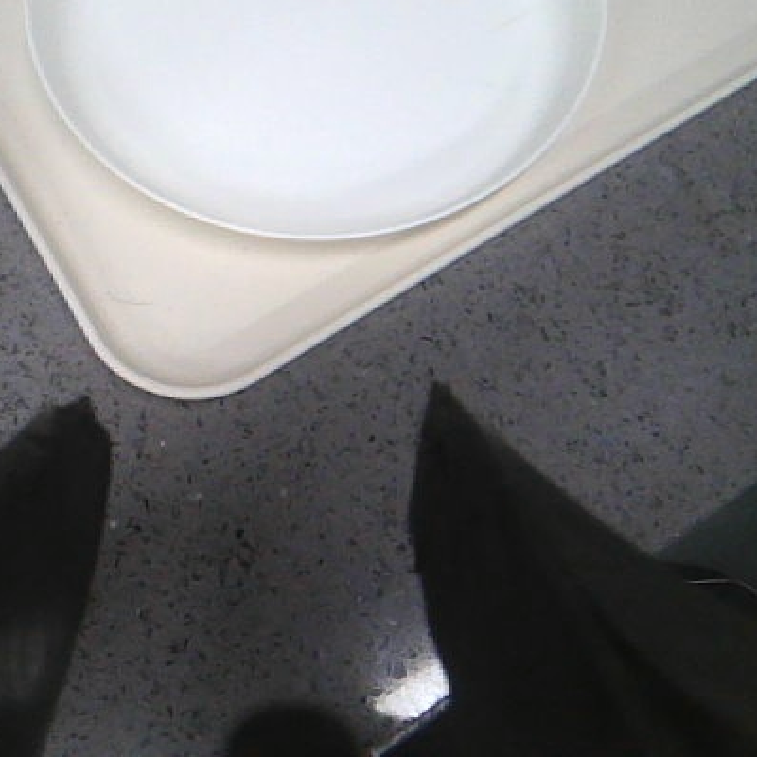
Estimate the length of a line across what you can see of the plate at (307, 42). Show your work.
Physical span ~ 18.0 cm
Opposite edges: (31, 44), (600, 44)
Apparent span = 600 - 31 = 569 px
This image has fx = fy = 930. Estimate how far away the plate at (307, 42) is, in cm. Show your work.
Depth = focal length * physical span / apparent span = 930 * 18.0 / 569 = 29.4 cm
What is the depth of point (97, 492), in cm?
12.1
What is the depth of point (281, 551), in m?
0.250
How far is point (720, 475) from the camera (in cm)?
25.6
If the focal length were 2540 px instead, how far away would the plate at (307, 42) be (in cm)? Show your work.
Depth = focal length * physical span / apparent span = 2540 * 18.0 / 569 = 80.4 cm
